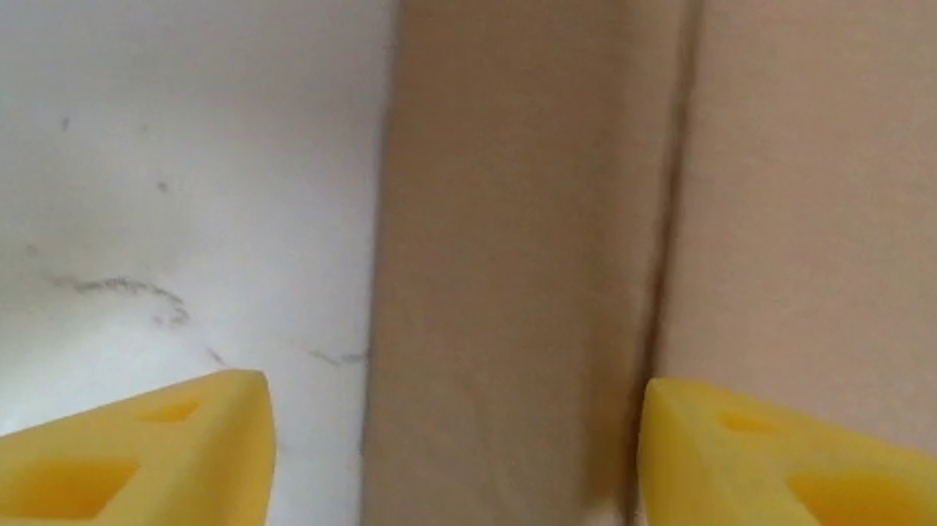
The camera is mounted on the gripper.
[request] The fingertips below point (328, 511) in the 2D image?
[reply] no
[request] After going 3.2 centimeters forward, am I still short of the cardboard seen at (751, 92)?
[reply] no
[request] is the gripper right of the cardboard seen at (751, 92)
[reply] no
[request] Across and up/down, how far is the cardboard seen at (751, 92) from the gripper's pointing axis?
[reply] 3.4 centimeters right / 3.4 centimeters up
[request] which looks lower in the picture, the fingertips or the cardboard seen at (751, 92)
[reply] the fingertips
